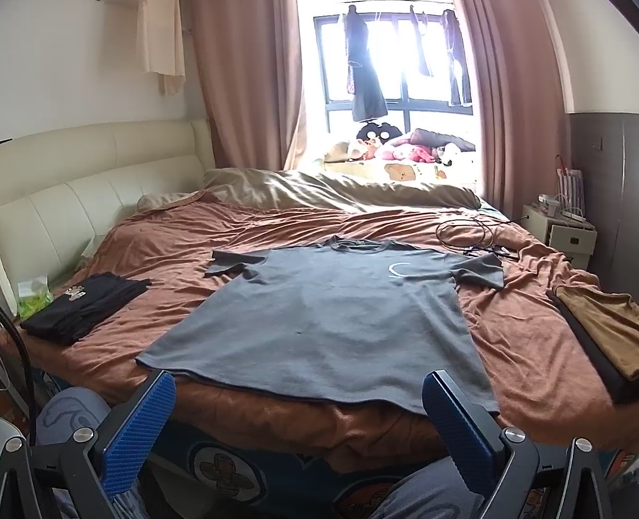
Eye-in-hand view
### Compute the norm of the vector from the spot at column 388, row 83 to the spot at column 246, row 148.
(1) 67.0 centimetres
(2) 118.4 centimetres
2

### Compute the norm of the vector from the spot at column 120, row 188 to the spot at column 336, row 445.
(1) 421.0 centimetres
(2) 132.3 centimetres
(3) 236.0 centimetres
2

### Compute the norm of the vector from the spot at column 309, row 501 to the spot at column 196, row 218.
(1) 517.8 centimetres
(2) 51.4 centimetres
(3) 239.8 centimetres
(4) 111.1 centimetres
4

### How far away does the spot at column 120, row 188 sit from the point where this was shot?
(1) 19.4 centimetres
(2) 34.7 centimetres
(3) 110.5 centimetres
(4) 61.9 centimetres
3

